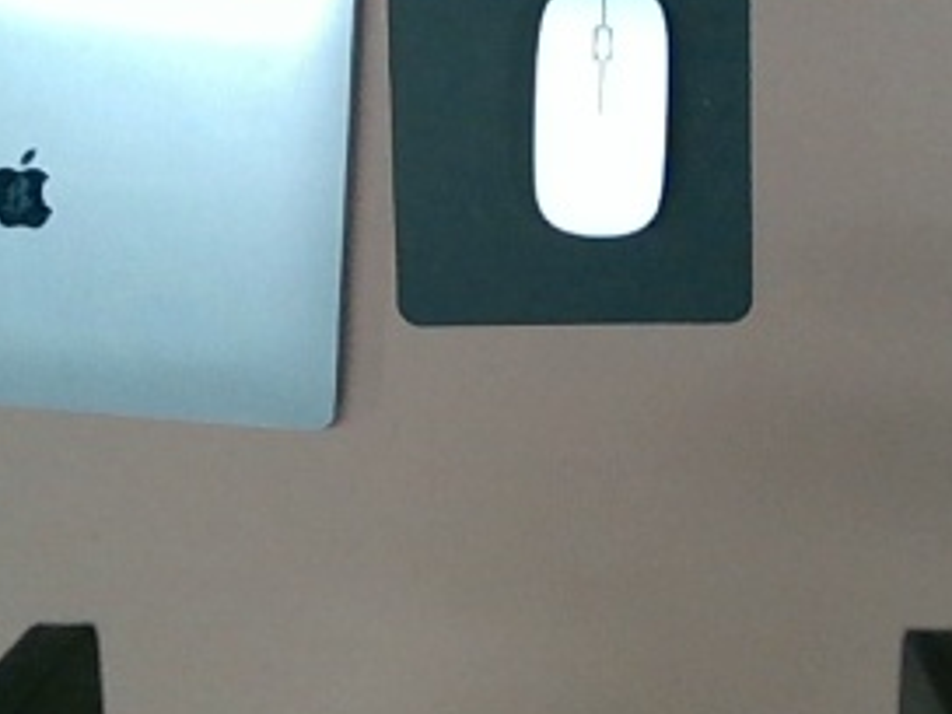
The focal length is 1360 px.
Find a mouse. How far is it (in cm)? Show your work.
Location: (600, 110)
Edge pixels: (533, 110), (666, 110)
Size in pixels = 666 - 533 = 133 px
Real size ≈ 5.9 cm
Distance from the camera = focal length · real size / size in pixels = 1360 · 5.9 / 133 = 60.3 cm
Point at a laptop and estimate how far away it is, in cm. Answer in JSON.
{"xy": [26, 176], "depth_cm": 62.2}
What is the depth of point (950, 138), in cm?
61.6
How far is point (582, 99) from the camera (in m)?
0.605
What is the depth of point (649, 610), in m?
0.644
